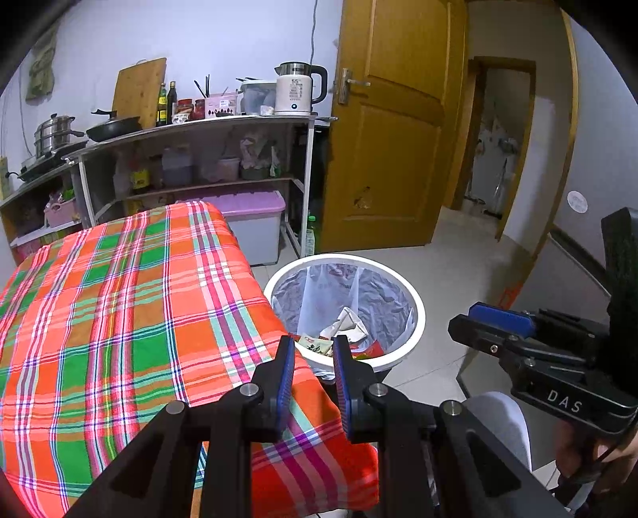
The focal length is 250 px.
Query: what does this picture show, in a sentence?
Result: a gripper reaches toward a lined trash bin beside a table with a colorful plaid cloth, with kitchen shelves and an open door behind.
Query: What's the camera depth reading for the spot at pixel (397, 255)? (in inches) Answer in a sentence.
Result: It's roughly 56.1 in from the lens.
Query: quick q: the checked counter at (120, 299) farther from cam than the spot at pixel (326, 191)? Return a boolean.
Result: False
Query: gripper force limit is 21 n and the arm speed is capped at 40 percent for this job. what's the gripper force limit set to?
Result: the gripper force limit is 21 n.
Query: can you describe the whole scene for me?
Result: it's a kitchen-like room seen from a gripper's camera, with two dark jaws with blue tips pointing at a white-rimmed bin that has some trash in it. a table with a bright plaid cloth is on the left, and metal shelving with pans, bottles and a kettle stands along the wall behind it. a brown door is open at the back, and another robot arm shows on the right.
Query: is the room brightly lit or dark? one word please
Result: bright
